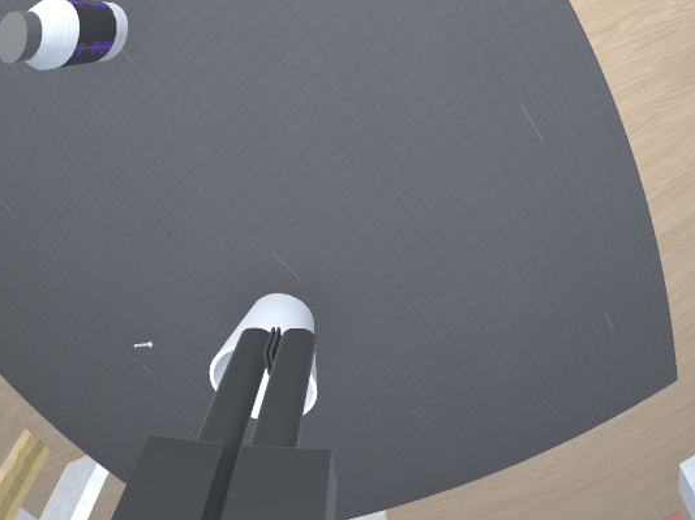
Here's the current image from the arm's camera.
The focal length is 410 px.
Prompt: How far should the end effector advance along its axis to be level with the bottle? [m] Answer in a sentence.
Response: Counting only the direction the gripper points, the bottle is ahead of the jaw tips by 0.078 meters.

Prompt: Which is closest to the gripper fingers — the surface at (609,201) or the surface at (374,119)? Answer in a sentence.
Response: Weighing the surface at (609,201) against the surface at (374,119), the one closer to the hand is the surface at (374,119).

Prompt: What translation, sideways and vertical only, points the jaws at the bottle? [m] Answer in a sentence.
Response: For a straight-on approach to the bottle, shift the end effector 0.142 meters to the left and 0.142 meters up.

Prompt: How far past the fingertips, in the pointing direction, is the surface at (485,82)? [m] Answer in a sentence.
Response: The forward offset of the surface at (485,82) from the gripper's fingertips along the gripper's pointing direction is 0.150 meters.

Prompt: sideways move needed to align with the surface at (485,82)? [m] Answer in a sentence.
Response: Centering the tool tip on the surface at (485,82) calls for a sideways translation of 0.112 meters to the right.

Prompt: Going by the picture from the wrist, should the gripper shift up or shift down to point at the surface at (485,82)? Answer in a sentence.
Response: From the wrist cam's viewpoint, getting the tool on the surface at (485,82) means going up.

